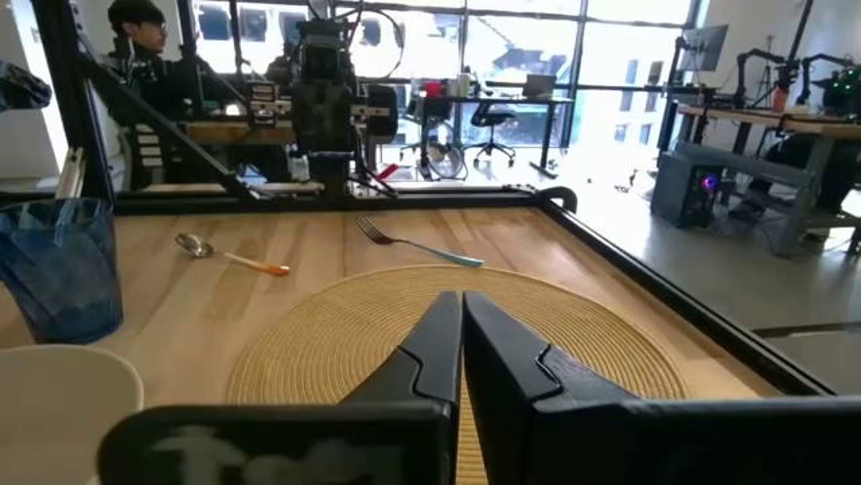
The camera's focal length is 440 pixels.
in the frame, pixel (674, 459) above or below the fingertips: Below.
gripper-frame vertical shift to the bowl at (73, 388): Down: 13.1 cm.
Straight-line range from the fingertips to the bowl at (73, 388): 30.1 cm.
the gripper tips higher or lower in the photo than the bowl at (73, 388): Higher.
